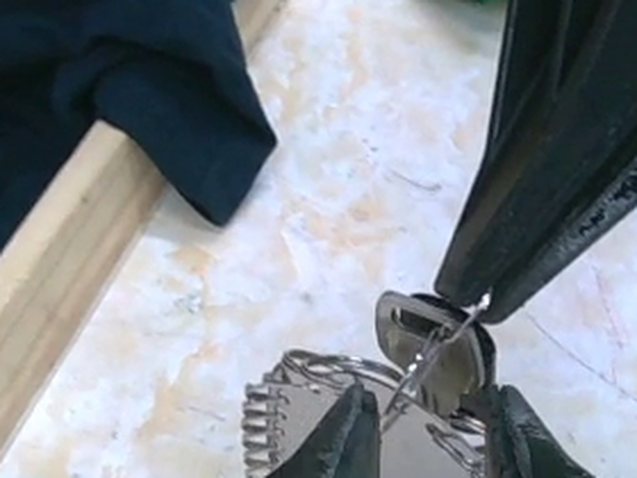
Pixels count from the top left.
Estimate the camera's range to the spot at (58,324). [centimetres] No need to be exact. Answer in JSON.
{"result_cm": 38}

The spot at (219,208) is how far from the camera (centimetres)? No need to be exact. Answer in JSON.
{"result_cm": 41}

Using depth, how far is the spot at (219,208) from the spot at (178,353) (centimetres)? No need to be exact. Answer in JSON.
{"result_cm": 7}

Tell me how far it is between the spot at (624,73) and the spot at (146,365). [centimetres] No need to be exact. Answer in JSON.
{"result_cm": 29}

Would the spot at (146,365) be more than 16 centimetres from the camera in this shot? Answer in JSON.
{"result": true}

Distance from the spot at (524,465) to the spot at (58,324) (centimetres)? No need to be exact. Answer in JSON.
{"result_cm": 30}

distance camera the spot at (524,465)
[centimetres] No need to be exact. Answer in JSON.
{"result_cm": 11}

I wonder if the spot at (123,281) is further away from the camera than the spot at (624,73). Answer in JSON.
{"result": true}

